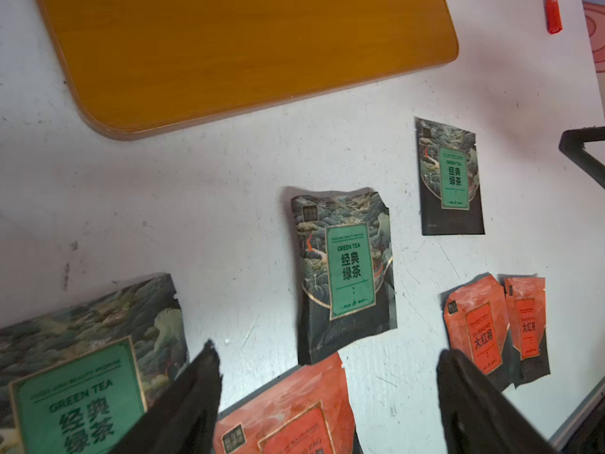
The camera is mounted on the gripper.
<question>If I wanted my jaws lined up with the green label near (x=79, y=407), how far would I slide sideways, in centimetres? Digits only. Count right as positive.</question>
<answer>-9.6</answer>
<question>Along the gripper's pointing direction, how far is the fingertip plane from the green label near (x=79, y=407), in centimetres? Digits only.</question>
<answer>1.1</answer>
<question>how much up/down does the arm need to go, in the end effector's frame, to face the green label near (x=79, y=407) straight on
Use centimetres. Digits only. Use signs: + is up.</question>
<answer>-3.8</answer>
